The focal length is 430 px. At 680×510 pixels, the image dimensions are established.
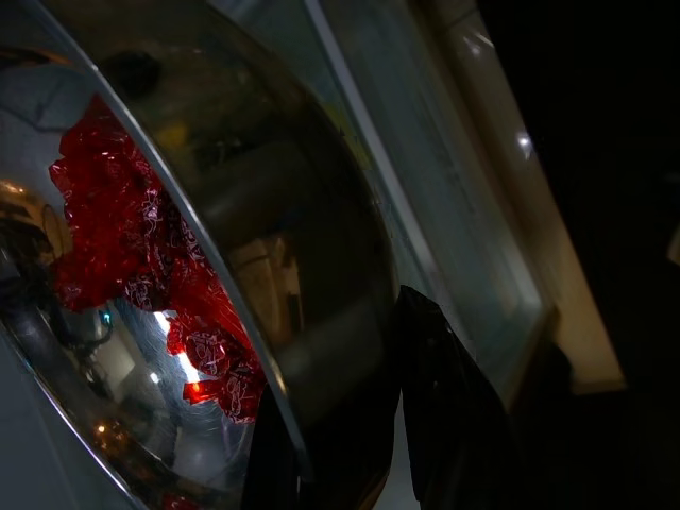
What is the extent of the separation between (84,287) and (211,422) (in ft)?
0.263

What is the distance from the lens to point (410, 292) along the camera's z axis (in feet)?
0.287

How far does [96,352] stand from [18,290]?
4.6 cm

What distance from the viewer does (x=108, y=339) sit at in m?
0.205

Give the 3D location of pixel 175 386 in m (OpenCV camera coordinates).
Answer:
(-0.075, 0.059, 0.193)

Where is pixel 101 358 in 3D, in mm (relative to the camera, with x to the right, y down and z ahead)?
(-118, 51, 210)

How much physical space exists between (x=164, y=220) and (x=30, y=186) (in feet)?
0.240

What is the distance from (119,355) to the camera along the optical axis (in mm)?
205

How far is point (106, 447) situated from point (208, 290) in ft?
0.357

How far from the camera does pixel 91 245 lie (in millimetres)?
176

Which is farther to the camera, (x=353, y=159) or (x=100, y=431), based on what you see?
(x=100, y=431)

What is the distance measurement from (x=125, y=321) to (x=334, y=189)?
0.532ft

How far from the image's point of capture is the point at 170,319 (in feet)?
0.583

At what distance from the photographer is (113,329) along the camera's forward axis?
20.2cm

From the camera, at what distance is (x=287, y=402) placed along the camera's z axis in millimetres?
61

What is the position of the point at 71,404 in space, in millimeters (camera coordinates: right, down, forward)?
(-132, 73, 208)

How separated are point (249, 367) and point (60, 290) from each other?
10.8cm

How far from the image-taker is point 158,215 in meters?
0.150

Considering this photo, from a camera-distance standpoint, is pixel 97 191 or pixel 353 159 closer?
pixel 353 159

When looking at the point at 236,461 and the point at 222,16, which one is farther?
the point at 236,461

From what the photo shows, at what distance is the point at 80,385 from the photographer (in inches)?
8.35
